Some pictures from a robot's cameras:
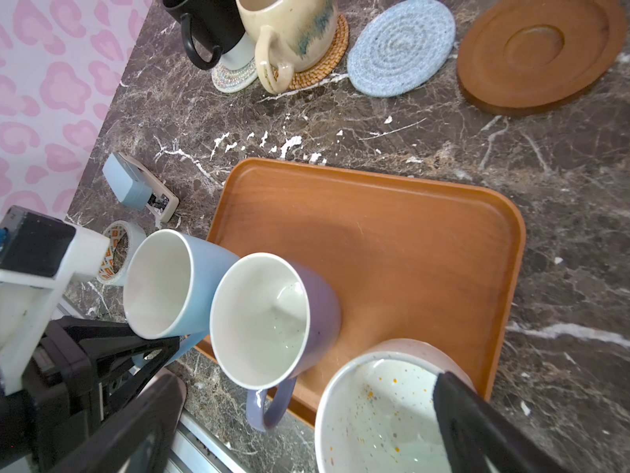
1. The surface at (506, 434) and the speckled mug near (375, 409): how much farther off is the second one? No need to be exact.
147 mm behind.
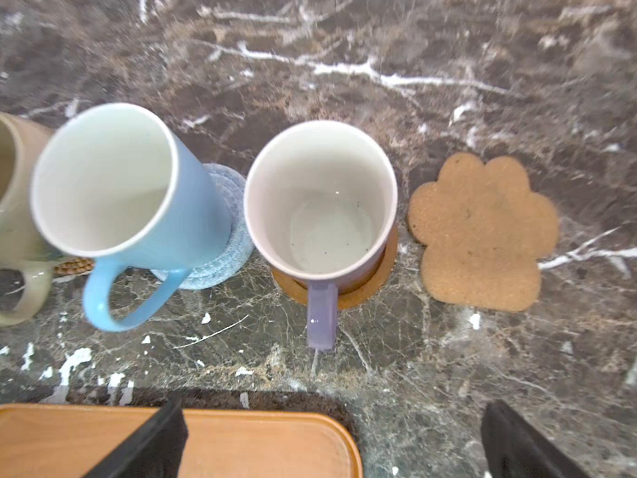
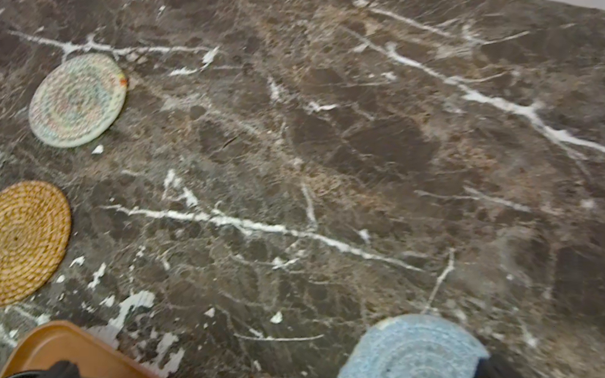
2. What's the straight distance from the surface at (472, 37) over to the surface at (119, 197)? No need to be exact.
Looks like 356 mm.
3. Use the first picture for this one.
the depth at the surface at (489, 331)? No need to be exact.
That's 202 mm.
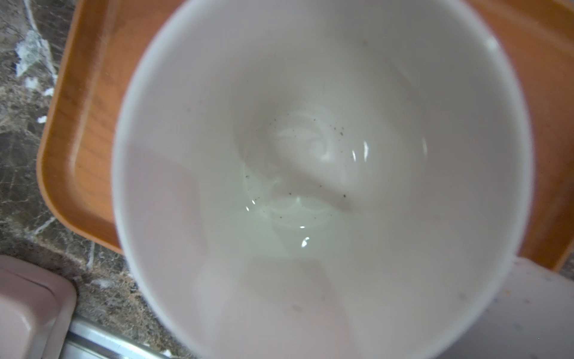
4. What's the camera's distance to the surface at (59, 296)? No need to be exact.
About 134 mm from the camera.
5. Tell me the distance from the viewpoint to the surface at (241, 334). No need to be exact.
It's roughly 63 mm from the lens.
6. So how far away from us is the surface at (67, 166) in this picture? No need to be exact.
It's roughly 129 mm from the lens.
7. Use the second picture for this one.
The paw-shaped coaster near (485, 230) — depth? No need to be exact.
244 mm, roughly.
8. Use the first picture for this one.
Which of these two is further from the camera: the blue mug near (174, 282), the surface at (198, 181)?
I'd go with the surface at (198, 181).
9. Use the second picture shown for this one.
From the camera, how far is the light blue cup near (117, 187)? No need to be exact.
It's about 222 mm away.
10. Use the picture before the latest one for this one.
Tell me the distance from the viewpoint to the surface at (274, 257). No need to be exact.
Looks like 323 mm.
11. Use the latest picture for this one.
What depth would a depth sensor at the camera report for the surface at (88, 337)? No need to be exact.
The camera is 150 mm from the surface at (88, 337).
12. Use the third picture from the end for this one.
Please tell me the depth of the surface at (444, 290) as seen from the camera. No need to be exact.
I'd say 237 mm.
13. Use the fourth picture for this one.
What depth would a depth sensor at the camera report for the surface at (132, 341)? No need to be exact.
Looks like 150 mm.
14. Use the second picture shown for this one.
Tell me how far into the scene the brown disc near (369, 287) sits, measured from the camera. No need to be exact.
Roughly 240 mm from the viewpoint.
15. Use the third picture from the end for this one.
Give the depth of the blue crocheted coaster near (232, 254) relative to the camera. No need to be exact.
266 mm.
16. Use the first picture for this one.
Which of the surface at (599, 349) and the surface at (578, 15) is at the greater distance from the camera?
The farther one is the surface at (578, 15).
